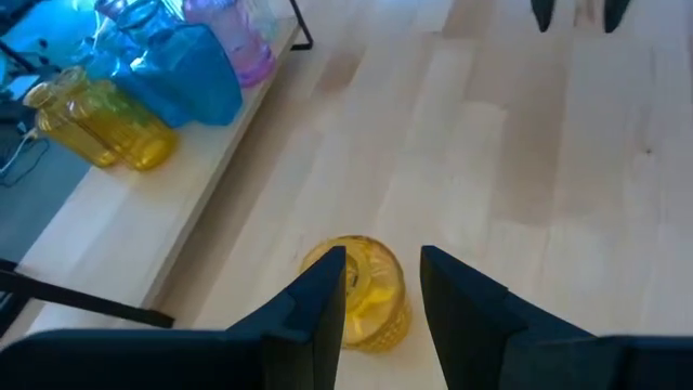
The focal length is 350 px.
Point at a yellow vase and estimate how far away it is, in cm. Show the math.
Location: (121, 124)
Edge pixels: (96, 137), (129, 97)
Size in pixels = sqrt((129 - 96)^2 + (137 - 97)^2) = 52 px
True size: about 5.2 cm
Distance = focal length * true size / size in pixels = 350 * 5.2 / 52 = 35.0 cm
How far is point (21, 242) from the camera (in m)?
1.75
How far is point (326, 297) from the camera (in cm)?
7.1
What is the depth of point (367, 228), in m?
0.33
